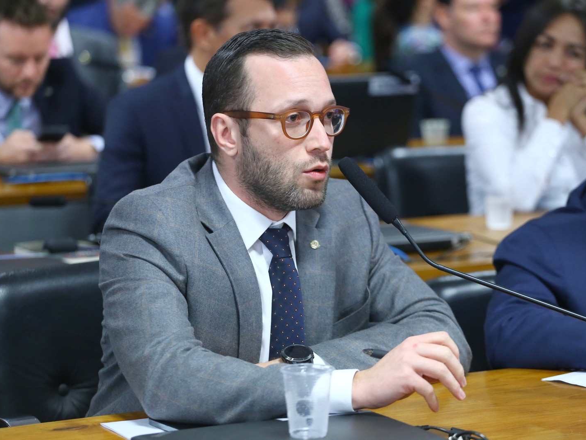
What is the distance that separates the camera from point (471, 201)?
6822mm

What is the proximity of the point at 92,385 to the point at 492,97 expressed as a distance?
348cm

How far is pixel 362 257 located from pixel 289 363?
780 mm

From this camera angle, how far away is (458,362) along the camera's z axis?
2507 mm

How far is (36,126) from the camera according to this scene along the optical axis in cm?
839

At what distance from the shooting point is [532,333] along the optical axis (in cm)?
328

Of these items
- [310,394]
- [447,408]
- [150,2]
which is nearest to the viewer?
[310,394]

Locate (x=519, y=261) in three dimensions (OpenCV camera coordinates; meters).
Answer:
(0.48, 0.09, 3.56)

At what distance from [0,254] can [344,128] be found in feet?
10.2

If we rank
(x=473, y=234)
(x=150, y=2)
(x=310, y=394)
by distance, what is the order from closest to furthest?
(x=310, y=394), (x=473, y=234), (x=150, y=2)

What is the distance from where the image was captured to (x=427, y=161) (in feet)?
22.0

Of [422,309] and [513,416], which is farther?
[422,309]

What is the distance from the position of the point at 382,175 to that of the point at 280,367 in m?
4.06

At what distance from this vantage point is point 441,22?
1083 cm

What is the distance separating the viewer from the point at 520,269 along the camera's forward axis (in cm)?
356

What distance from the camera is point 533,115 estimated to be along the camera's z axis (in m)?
6.68

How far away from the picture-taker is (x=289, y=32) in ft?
10.7

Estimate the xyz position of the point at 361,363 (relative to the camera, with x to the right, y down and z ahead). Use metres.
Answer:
(0.12, 0.25, 3.00)

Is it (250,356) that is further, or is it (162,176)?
(162,176)

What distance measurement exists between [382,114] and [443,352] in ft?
17.1

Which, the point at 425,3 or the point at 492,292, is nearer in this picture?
the point at 492,292

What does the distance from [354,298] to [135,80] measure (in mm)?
7829

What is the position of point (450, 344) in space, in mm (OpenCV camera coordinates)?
(237, 188, 2554)
